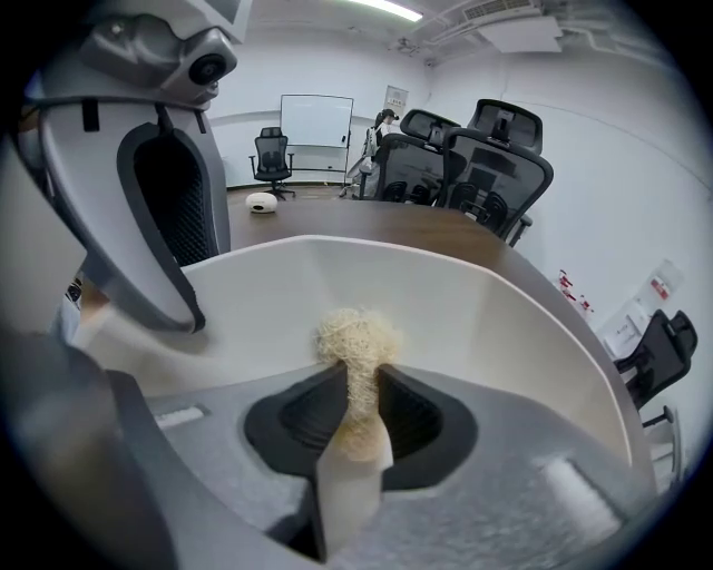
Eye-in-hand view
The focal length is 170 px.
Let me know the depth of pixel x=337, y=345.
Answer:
11.5 cm
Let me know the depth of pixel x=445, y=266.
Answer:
10.0 cm
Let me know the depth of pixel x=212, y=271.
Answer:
7.2 cm
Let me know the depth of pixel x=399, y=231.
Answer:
34.3 cm
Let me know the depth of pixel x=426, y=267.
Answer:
10.1 cm
